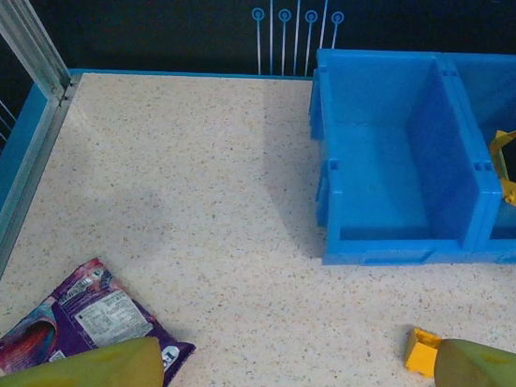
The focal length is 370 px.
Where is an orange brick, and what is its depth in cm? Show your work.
Location: (423, 352)
Edge pixels: (417, 373), (426, 331)
Size in pixels = √((426 − 417)² + (373 − 331)²) = 43 px
Real size ≈ 4.4 cm
Distance from the camera = focal length × real size / size in pixels = 370 × 4.4 / 43 = 37.9 cm
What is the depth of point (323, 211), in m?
0.38
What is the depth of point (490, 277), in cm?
41.8
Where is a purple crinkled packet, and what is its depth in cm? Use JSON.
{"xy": [76, 314], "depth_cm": 34.2}
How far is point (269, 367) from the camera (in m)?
0.36
